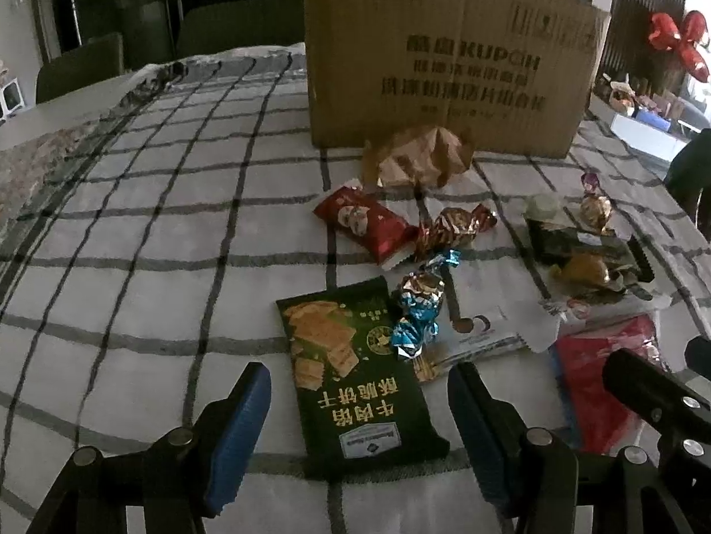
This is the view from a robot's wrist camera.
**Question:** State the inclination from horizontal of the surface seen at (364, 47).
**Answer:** Approximately 88°.

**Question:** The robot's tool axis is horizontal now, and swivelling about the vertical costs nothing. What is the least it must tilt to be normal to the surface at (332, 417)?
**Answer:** Approximately 86°.

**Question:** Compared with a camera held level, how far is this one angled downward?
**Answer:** Approximately 47°.

